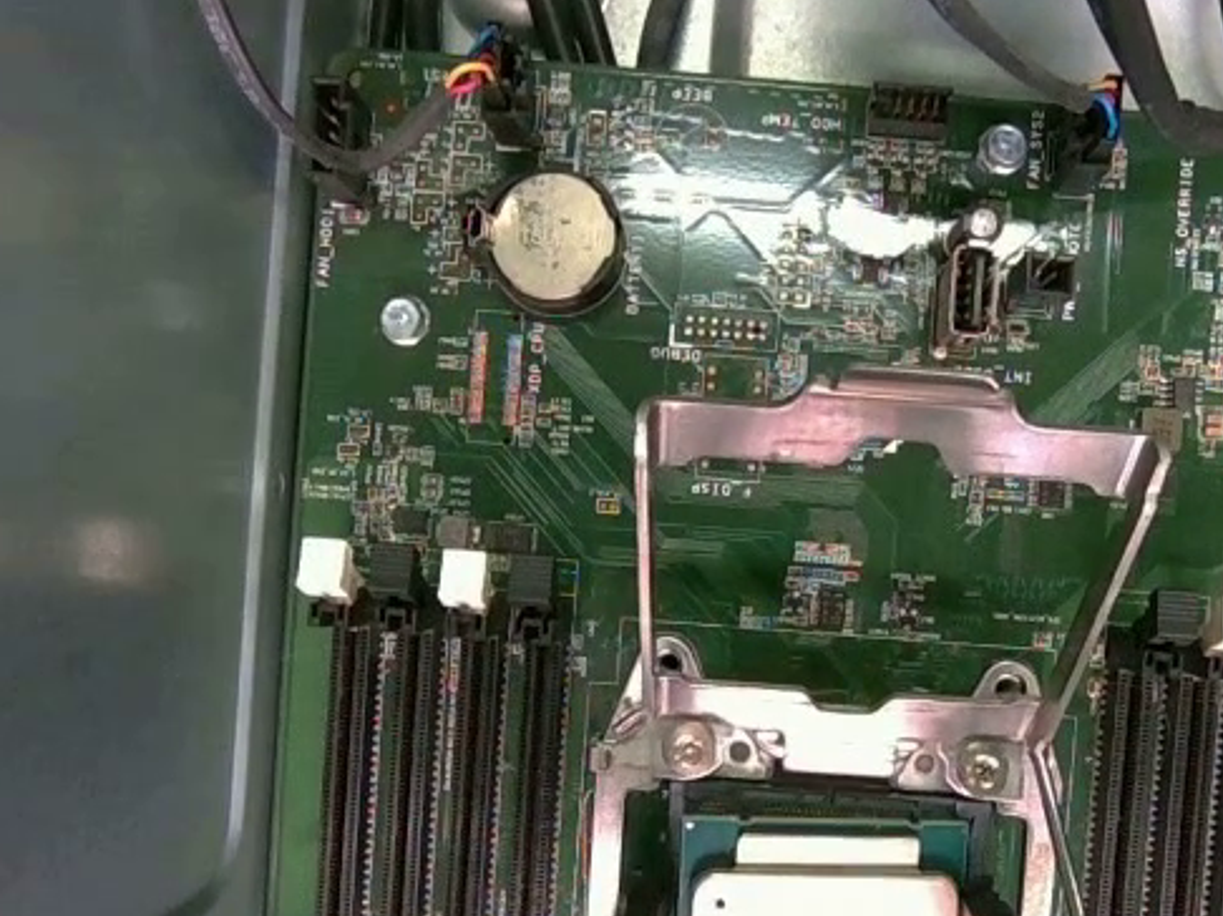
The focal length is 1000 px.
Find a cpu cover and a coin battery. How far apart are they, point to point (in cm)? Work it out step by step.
Cpu cover: at (894, 421), depth ≈ 11.1 cm
Coin battery: at (554, 235), depth ≈ 15.5 cm
Offset in the image plane ≈ 5.9 cm
Depth offset = 15.5 − 11.1 = 4.4 cm
Total distance = √(offset in the image plane² + depth offset²) = √(5.9² + 4.4²) = 7.4 cm
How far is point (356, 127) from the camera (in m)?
0.153
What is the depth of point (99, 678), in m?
0.119
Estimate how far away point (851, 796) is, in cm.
15.6
